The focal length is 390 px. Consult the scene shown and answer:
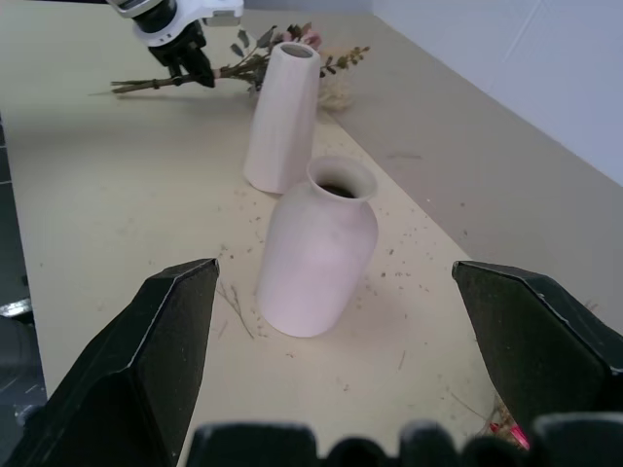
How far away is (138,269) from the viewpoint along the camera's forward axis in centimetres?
32.6

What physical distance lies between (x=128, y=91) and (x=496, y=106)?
672 mm

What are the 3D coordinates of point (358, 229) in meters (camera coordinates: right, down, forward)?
(0.033, -0.002, 0.245)

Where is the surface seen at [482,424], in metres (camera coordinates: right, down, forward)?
(0.140, 0.154, 0.304)

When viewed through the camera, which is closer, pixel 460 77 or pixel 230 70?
pixel 230 70

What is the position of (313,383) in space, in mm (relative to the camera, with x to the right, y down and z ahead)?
(5, 117, 295)

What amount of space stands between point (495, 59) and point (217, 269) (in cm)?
80.5

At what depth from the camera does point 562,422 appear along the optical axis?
0.050m

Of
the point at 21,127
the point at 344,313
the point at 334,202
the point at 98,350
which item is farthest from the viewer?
the point at 21,127

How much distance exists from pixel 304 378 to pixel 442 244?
23.7 centimetres

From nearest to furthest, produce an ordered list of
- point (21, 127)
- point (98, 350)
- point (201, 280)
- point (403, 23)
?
point (98, 350), point (201, 280), point (21, 127), point (403, 23)

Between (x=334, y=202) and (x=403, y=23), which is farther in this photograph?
(x=403, y=23)

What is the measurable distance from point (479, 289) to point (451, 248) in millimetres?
370

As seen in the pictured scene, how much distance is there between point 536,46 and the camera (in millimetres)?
665

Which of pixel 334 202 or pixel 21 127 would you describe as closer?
pixel 334 202

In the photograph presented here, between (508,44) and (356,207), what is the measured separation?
2.180 ft

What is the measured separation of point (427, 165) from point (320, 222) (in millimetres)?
364

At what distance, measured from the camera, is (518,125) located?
72.4cm

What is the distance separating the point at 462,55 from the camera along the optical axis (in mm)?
783

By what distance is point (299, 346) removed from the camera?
1.026 feet

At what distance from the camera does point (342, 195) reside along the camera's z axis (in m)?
0.262

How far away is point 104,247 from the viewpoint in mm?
333

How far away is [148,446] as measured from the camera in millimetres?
63
